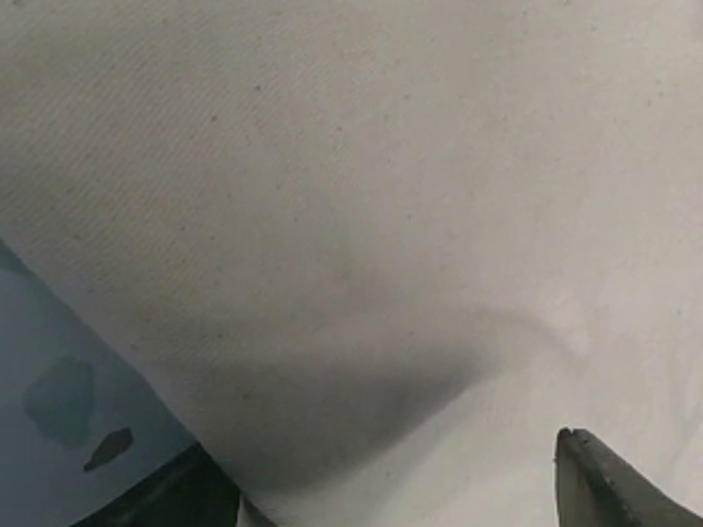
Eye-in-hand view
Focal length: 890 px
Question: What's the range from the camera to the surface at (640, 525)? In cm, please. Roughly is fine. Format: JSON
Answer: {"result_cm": 10}

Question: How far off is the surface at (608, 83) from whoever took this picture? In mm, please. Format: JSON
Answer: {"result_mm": 146}

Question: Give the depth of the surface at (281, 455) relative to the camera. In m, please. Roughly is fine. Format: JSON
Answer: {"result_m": 0.15}

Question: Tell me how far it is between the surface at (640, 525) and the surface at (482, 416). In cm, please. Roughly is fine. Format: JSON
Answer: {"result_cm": 8}

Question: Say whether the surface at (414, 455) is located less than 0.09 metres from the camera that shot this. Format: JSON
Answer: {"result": false}

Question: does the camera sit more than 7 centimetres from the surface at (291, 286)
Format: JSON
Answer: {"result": true}

